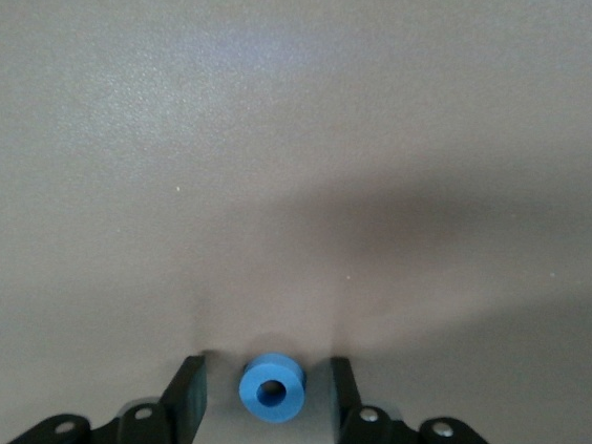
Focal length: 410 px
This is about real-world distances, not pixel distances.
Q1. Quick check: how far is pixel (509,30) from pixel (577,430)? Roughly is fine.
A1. My estimate is 14 centimeters.

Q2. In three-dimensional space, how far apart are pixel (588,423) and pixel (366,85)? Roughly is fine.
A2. About 15 centimeters apart.

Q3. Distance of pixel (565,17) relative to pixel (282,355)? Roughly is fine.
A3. Best guess: 15 centimeters.

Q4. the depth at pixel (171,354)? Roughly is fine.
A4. 16 centimeters, roughly.

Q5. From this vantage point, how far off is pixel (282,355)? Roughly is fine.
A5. Around 15 centimeters.

